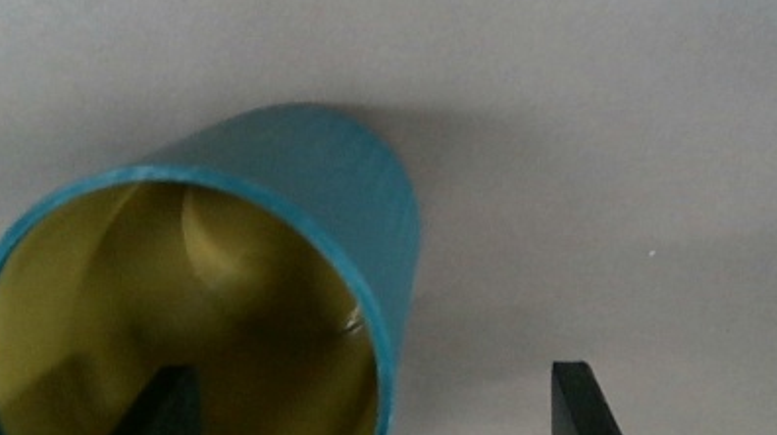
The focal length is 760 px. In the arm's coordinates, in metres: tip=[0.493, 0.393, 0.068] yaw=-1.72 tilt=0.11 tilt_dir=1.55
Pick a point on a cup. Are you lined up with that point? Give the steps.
Cup: pixel (244, 255)
Spot straight below the gripper: (374, 388)
Offset right in the image ~ -0.049 m
Offset up in the image ~ 0.009 m
Image right, in the arm's axes = (cos(yaw), sin(yaw)) = (cos(-1.72), sin(-1.72)) = (-0.149, -0.989)
Image up, in the arm's axes = (-sin(yaw), cos(yaw)) = (0.989, -0.149)
Move = offset right * image right + offset up * image up = -0.049 * (-0.149, -0.989) + 0.009 * (0.989, -0.149) = (0.016, 0.047) m
Target = tip + move = (0.493, 0.393) + (0.016, 0.047) = (0.509, 0.440) m
Length of the move = sqrt(0.016**2 + 0.047**2) = 0.050 m
Lined up (within 0.02 m)? 0.050 >= 0.02, so no
